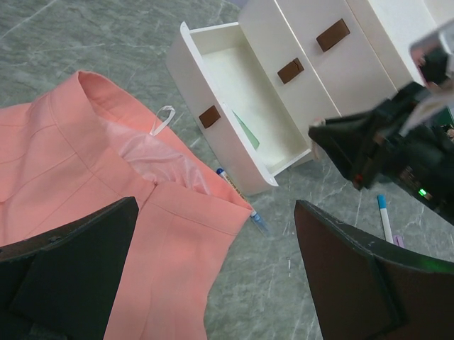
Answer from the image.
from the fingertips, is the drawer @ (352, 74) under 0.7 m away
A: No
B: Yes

B

